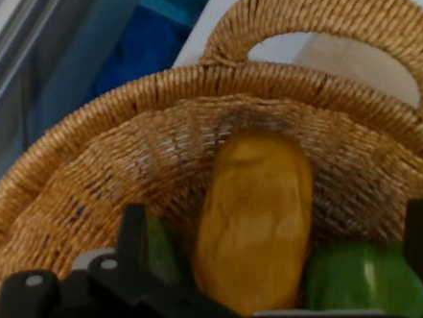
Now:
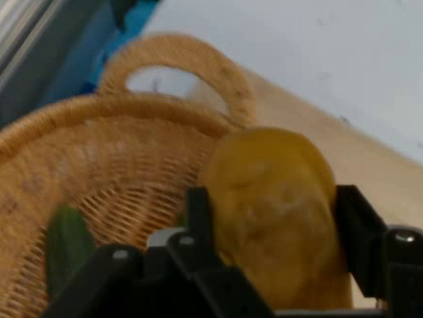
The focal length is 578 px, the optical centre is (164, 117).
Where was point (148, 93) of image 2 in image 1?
[279, 64]
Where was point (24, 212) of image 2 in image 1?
[91, 219]
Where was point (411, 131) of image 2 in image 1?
out of view
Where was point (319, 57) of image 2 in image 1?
out of view
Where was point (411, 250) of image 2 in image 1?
on the gripper
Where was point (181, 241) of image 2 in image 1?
on the gripper
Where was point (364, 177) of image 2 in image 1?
out of view
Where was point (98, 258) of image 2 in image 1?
on the gripper
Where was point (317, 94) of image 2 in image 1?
out of view
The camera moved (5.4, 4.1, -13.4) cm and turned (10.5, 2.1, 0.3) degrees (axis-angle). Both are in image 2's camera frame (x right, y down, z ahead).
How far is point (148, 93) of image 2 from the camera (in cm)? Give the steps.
In image 1: (279, 64)
Lens distortion: small
With the camera's turn undone = (279, 64) rotated by (-10.5, -2.1, -0.3) degrees = (257, 170)
Shift in x = 257 - 148 = 109 px
Pixels from centre = 257 - 164 = 93 px
Depth = (focal length × move right - pixels from centre × move ahead) / shift = (578 × 5.4 - 93 × (-13.4)) / 109 = (3121.2 - (-1246.2)) / 109 = 4367.4 / 109 = 40.1 cm
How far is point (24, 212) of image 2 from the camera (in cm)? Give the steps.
In image 1: (91, 219)
Lens distortion: small
With the camera's turn undone = (91, 219) rotated by (-10.5, -2.1, -0.3) degrees = (66, 335)
Shift in y = 335 - 212 = 123 px
Pixels from centre = 335 - 117 = 218 px
Depth = (focal length × move down - pixels from centre × move ahead) / shift = (578 × 4.1 - 218 × (-13.4)) / 123 = (2369.8 - (-2921.2)) / 123 = 5291 / 123 = 43.0 cm
